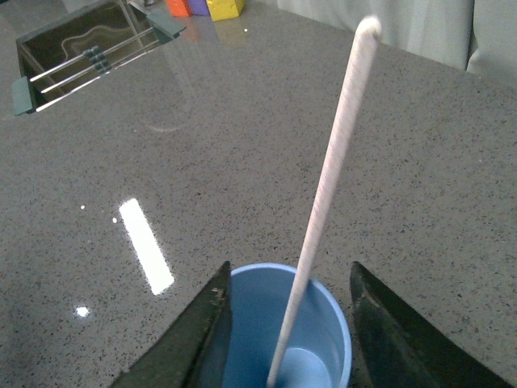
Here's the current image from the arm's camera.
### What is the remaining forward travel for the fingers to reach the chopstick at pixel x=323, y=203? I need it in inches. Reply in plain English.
In the gripper's forward direction, the gap from the tips to the chopstick at pixel x=323, y=203 measures 0.3 in.

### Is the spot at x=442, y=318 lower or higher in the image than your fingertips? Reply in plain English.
In the image, the spot at x=442, y=318 appears lower than the fingertips.

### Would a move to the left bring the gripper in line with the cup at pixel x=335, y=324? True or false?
false

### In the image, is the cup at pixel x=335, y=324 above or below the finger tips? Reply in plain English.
In the image, the cup at pixel x=335, y=324 is below the finger tips.

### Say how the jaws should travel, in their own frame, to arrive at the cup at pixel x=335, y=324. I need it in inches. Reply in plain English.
The fingertips will meet the cup at pixel x=335, y=324 after a gripper-frame move of 1.0 in to the right, 2.0 in down and 0.7 in forward.

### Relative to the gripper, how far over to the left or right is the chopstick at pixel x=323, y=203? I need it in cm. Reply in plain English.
The lateral shift required before the jaws line up with the chopstick at pixel x=323, y=203 is 1.2 cm to the right.

